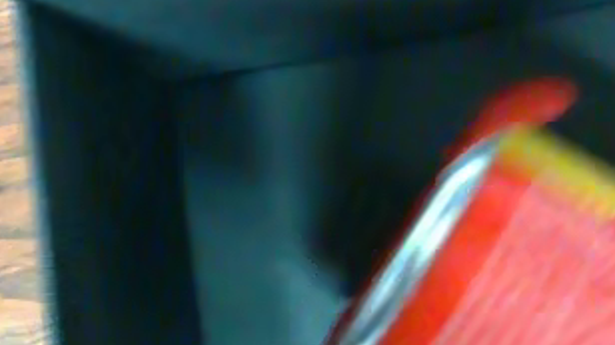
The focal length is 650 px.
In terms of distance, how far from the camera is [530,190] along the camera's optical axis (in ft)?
0.384

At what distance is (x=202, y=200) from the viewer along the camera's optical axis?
171 millimetres

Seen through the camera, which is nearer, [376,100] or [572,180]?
[572,180]

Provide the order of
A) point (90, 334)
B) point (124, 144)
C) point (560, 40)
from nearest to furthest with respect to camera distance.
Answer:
point (90, 334) < point (124, 144) < point (560, 40)

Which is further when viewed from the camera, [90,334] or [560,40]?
[560,40]

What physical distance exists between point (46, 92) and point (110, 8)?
1.9 cm

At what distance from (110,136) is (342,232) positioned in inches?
2.51

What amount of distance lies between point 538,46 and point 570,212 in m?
0.060

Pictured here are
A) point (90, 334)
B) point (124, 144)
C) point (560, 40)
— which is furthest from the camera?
point (560, 40)

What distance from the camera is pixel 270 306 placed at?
168 mm

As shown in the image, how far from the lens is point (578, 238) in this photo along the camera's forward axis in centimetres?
11.7

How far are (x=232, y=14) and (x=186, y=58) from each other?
2.8 cm

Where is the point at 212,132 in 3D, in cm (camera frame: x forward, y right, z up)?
(17.2, -2.6, 1.1)

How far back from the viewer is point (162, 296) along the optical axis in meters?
0.150

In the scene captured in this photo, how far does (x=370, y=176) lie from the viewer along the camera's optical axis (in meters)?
0.167

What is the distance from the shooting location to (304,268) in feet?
0.549

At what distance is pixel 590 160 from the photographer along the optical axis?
0.528 ft

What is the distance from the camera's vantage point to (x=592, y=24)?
0.162m

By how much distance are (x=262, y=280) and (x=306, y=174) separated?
30mm

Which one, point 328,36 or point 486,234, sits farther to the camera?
point 328,36

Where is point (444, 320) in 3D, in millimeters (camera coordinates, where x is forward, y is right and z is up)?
(116, 23, -25)

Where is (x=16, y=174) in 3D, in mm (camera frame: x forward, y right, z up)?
(182, -86, -1)

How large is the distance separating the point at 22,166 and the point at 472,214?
12.9cm
